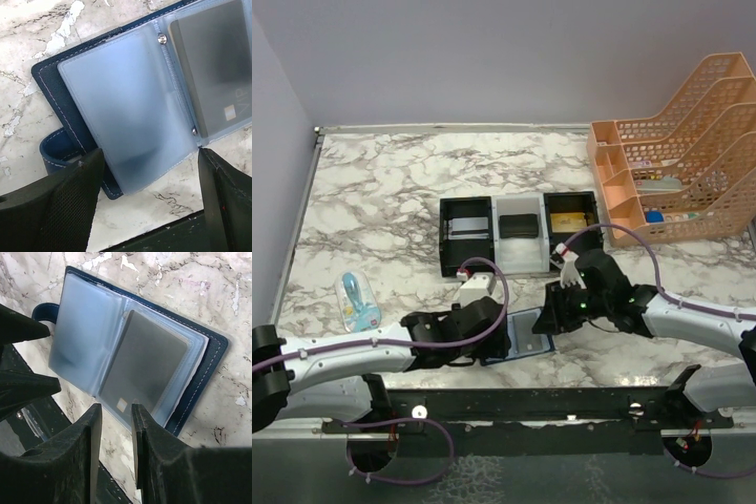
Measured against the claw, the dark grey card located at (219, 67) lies right.
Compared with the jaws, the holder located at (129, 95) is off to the left.
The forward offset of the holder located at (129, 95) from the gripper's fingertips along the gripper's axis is 32 mm.
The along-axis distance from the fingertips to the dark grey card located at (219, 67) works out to 61 mm.
